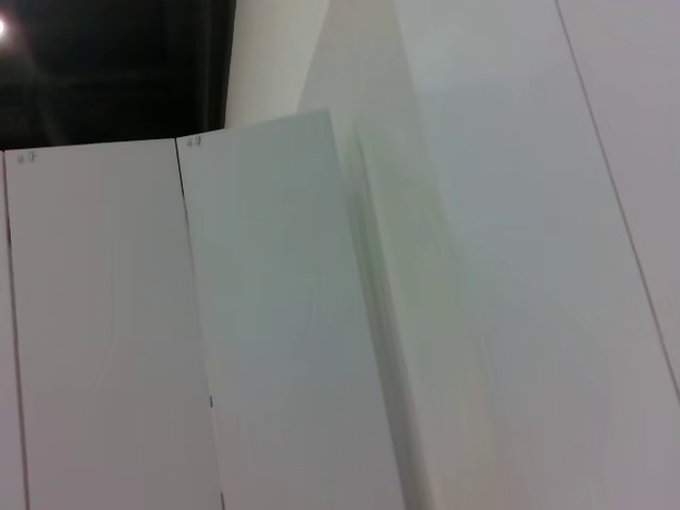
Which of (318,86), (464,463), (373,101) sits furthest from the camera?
(318,86)

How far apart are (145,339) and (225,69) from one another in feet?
8.82

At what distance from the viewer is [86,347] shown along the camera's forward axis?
1378mm

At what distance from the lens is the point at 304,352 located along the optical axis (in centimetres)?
137.6

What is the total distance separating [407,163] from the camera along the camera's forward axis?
3.762 ft

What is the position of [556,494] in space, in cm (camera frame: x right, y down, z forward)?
(25.4, 28.9, 79.1)

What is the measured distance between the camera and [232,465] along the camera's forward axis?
52.47 inches

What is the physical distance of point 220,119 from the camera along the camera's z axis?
414.6 centimetres

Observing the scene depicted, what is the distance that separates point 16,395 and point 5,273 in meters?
0.26

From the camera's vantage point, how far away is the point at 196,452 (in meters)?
1.35

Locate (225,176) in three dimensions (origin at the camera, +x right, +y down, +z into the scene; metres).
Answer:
(-0.284, -0.189, 1.505)

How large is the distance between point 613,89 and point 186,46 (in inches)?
166.27

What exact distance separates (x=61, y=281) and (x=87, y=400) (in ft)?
0.87

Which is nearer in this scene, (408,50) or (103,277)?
(408,50)

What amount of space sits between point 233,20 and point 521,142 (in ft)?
9.83

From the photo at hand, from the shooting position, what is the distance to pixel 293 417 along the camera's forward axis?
4.421 ft

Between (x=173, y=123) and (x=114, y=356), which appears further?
(x=173, y=123)

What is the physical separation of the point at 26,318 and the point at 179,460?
44.4cm

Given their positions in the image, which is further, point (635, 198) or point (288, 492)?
point (288, 492)

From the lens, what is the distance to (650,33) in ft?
1.85

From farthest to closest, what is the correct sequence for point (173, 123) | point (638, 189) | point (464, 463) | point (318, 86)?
1. point (173, 123)
2. point (318, 86)
3. point (464, 463)
4. point (638, 189)

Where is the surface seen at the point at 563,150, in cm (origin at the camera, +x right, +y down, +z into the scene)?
(23.3, -11.6, 69.8)

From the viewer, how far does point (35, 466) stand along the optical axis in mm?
1312
